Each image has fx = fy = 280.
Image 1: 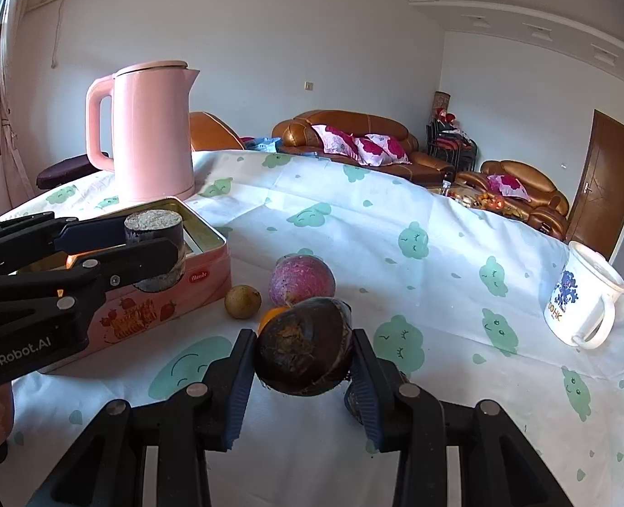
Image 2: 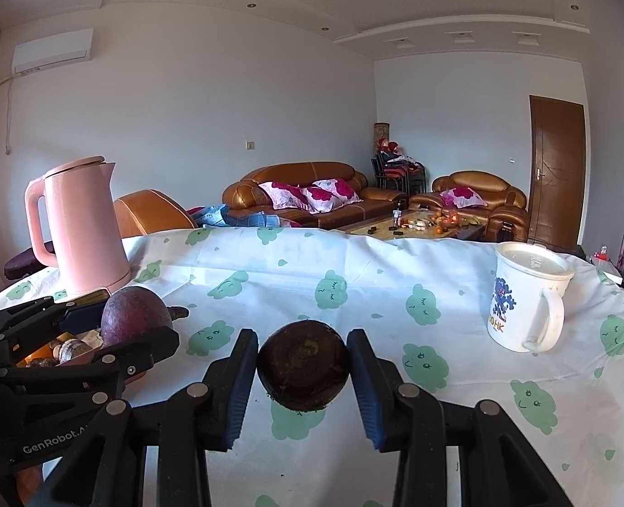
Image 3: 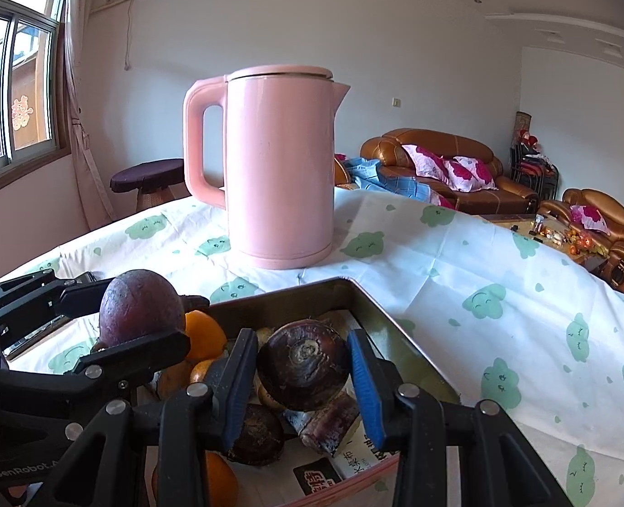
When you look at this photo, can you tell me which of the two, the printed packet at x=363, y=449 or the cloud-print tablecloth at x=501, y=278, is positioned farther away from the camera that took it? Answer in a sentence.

My answer is the cloud-print tablecloth.

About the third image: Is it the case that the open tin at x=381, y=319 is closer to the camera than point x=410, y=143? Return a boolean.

true

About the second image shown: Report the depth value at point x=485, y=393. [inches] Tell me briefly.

Roughly 7.3 inches from the viewpoint.

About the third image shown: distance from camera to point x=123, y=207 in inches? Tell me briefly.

Estimated at 73.7 inches.

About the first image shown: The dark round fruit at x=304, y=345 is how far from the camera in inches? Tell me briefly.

3.9 inches from the camera.

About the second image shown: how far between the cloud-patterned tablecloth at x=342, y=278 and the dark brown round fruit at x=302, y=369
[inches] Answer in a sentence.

I'd say 11.0 inches.

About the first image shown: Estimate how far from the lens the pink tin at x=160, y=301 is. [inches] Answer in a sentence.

It's roughly 7.4 inches from the lens.

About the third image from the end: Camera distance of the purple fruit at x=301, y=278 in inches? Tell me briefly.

7.9 inches, roughly.

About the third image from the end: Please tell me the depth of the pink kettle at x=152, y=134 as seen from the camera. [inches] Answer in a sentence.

The camera is 13.0 inches from the pink kettle at x=152, y=134.

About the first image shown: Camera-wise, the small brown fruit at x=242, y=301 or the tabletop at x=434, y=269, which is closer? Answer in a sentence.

The small brown fruit is nearer the lens.

